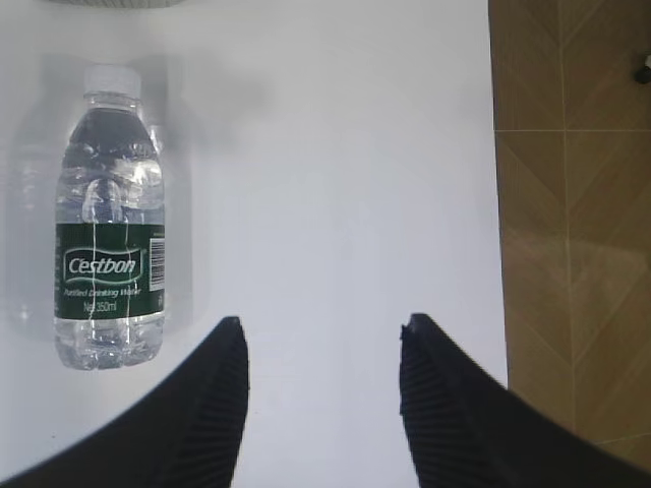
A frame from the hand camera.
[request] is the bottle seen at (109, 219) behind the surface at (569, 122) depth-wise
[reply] No.
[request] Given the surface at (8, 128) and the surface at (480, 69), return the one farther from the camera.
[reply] The surface at (480, 69).
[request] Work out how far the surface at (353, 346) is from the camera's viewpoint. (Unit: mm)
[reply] Approximately 378 mm.
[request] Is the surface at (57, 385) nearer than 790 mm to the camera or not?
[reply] Yes.
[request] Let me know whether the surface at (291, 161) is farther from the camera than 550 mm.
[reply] No.
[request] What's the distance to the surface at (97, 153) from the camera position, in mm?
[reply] Approximately 287 mm.
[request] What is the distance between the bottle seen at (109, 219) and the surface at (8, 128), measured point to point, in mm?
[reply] Approximately 107 mm.
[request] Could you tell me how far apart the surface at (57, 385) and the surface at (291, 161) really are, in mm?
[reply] Approximately 217 mm.
